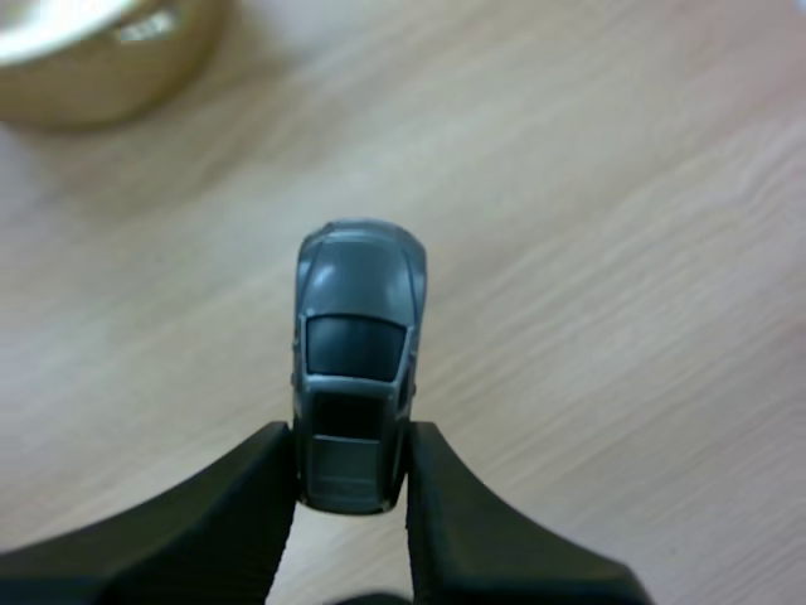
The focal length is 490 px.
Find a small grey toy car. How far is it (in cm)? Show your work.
Location: (355, 359)
Endpoints: (293, 363), (415, 369)
Span in pixels = sqrt((415 - 293)**2 + (369 - 363)**2) = 122 px
True span ~ 2.4 cm
Depth = focal length * true span / span in pixels = 490 * 2.4 / 122 = 9.6 cm
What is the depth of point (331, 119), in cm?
19.1
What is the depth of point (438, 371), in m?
0.181
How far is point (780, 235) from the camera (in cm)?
19.5
